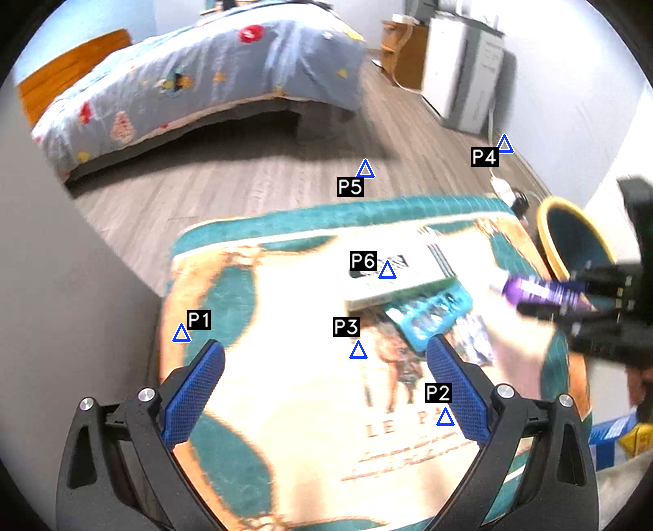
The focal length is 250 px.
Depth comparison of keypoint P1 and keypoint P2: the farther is keypoint P1.
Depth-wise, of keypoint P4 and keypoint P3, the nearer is keypoint P3.
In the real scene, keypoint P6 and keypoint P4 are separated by 114.3 centimetres, point to point.
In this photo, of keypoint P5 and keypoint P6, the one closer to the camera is keypoint P6.
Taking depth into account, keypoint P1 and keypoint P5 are 71.9 centimetres apart.
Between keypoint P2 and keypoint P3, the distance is 11.2 centimetres.
